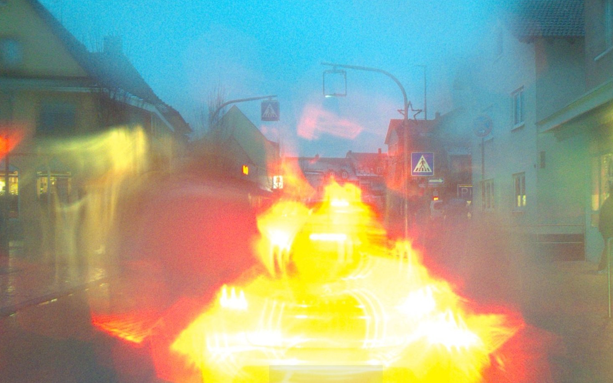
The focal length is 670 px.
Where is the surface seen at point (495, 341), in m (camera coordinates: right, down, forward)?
(2.12, 1.61, 7.40)

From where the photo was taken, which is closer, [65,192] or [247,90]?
[247,90]

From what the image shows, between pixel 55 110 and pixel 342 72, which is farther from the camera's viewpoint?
pixel 55 110

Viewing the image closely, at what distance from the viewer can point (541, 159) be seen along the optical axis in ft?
68.6

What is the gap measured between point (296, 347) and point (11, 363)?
13.8 ft

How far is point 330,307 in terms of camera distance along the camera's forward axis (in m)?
4.21

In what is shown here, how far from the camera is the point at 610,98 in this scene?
1217 centimetres

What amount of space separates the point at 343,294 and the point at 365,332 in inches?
10.4

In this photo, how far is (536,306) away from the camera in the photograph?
9.57 m

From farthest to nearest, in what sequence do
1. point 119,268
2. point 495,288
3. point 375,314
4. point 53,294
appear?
point 119,268
point 53,294
point 495,288
point 375,314

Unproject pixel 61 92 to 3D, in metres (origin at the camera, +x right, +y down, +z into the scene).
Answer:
(-12.16, -4.67, 34.37)

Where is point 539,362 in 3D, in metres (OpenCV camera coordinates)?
(2.26, 1.58, 6.38)

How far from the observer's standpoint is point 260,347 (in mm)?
4320

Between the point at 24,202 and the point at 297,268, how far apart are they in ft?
109

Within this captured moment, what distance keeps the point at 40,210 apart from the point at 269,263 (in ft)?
108

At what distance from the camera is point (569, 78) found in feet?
68.9

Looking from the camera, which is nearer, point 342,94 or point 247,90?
point 342,94

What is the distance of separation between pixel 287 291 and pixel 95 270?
43.8 ft

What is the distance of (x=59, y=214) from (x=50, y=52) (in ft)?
25.8

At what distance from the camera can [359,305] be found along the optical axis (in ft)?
13.9

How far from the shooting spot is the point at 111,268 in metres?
17.7

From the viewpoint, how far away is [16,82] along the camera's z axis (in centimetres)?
3438

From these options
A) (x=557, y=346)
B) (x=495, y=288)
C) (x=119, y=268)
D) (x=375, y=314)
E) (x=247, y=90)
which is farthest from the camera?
(x=247, y=90)
